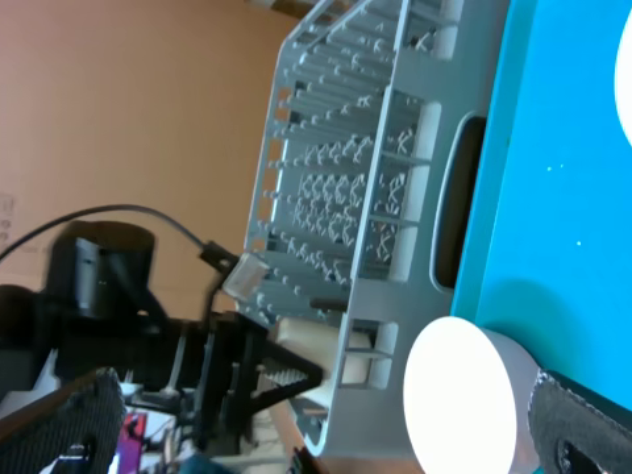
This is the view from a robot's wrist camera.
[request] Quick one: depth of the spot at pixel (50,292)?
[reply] 308 mm
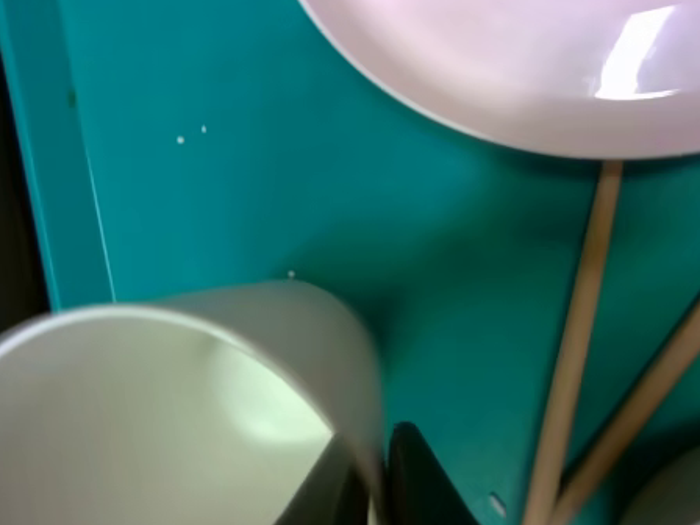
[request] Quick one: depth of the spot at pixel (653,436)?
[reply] 131 mm
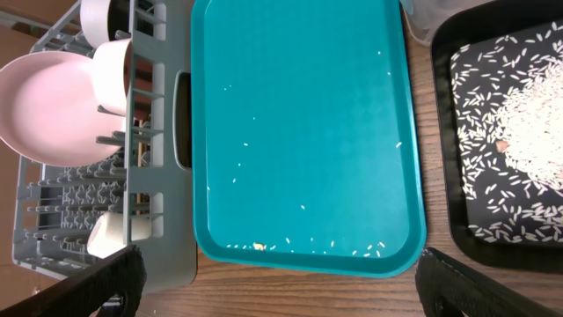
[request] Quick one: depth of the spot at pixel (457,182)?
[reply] 232 mm
